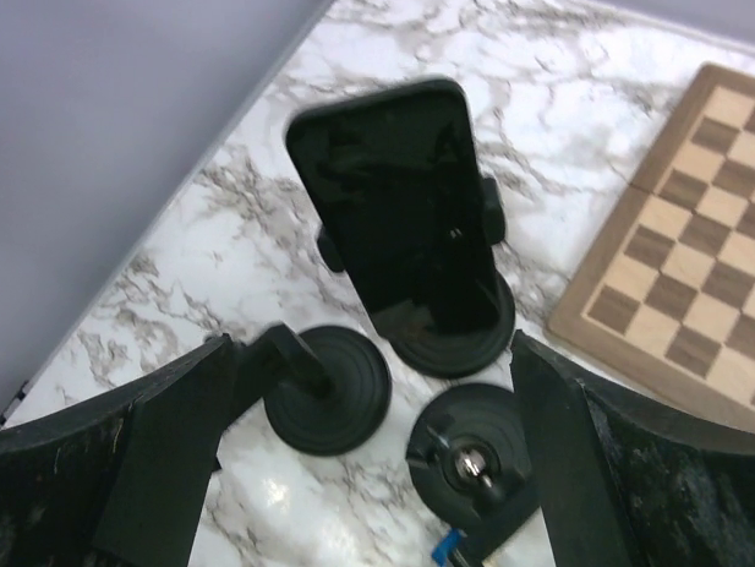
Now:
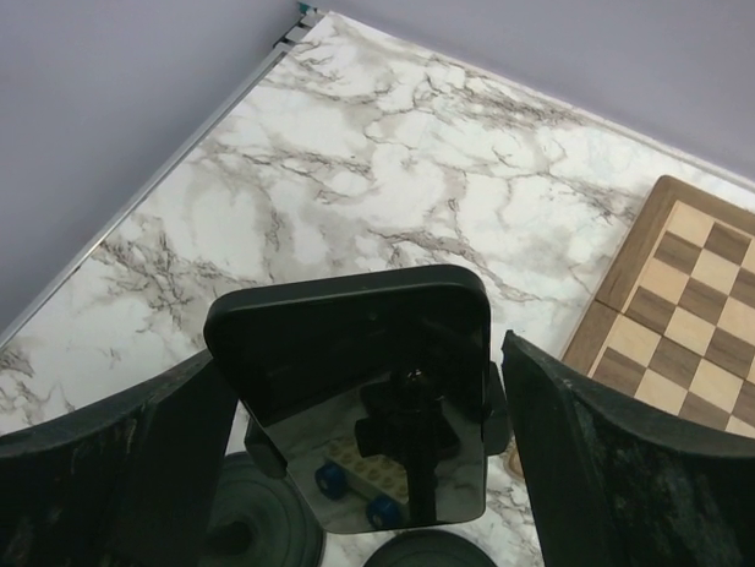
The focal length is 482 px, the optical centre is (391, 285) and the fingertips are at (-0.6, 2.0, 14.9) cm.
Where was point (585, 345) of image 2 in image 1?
[619, 226]
